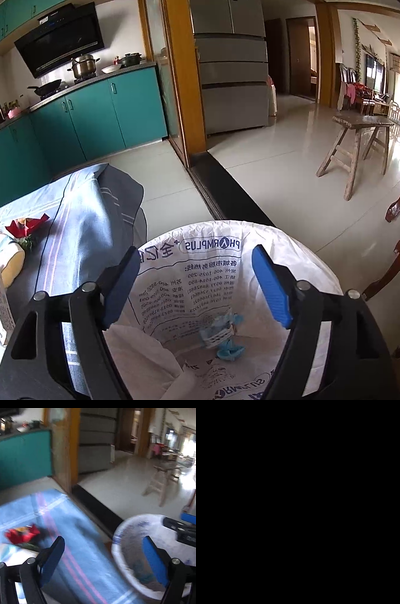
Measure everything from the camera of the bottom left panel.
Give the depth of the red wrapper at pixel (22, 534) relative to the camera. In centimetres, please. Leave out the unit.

21.1

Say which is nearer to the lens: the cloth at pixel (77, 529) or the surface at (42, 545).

surface at (42, 545)

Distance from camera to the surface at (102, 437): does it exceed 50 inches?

Yes

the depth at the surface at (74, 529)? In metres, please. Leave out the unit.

0.281

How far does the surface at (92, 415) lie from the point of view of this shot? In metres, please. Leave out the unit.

1.323

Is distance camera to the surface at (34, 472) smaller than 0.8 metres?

No

